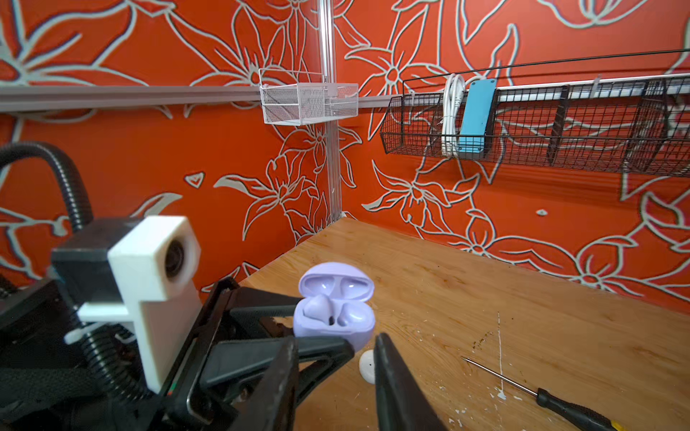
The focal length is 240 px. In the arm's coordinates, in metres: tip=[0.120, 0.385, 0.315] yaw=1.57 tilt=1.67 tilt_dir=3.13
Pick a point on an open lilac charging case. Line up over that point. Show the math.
Open lilac charging case: pixel (333, 313)
Where the gripper would land: below the picture
Gap right in the picture ~ -0.003 m
Gap up in the picture ~ 0.043 m
Picture right, in the arm's axes = (cos(yaw), sin(yaw)) = (cos(1.57), sin(1.57)) = (0.001, 1.000)
Picture up, in the arm's axes = (-sin(yaw), cos(yaw)) = (-1.000, 0.001)
Move = gap right * picture right + gap up * picture up = -0.003 * (0.001, 1.000) + 0.043 * (-1.000, 0.001) = (-0.043, -0.003) m
New position = tip + move = (0.120, 0.385) + (-0.043, -0.003) = (0.077, 0.382) m
Length of the move = sqrt((-0.043)**2 + (-0.003)**2) = 0.043 m
Lined up already (within 0.02 m)? 0.043 >= 0.02, so no
